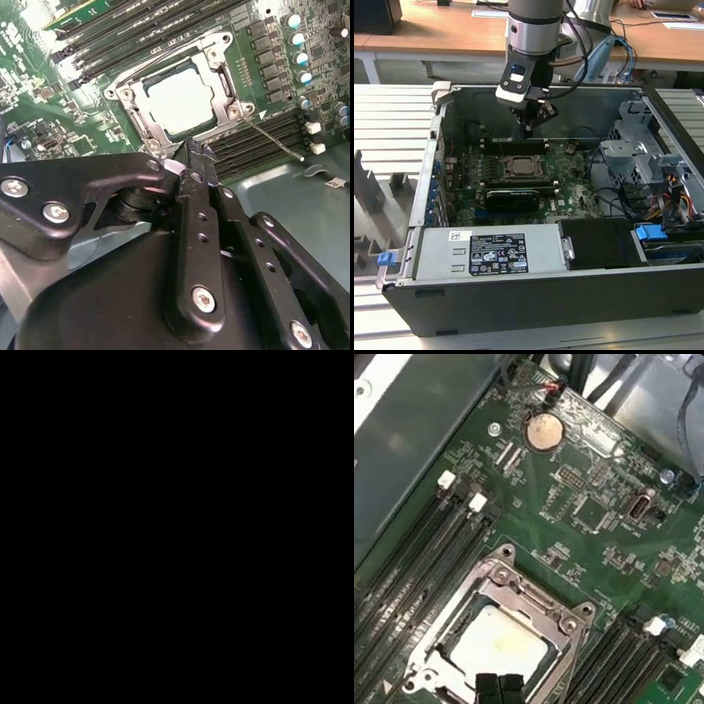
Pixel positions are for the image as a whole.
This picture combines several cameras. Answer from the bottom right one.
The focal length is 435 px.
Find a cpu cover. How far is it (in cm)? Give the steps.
Pixel: (553, 625)
Edges: (443, 608), (564, 696)
Span in pixels = sqrt((564 - 443)**2 + (696 - 608)**2) = 150 px
True span ~ 8.4 cm
Distance from the camera = focal length * true span / span in pixels = 435 * 8.4 / 150 = 24.4 cm
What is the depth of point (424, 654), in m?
0.24
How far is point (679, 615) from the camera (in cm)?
24.3
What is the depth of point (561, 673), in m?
0.24
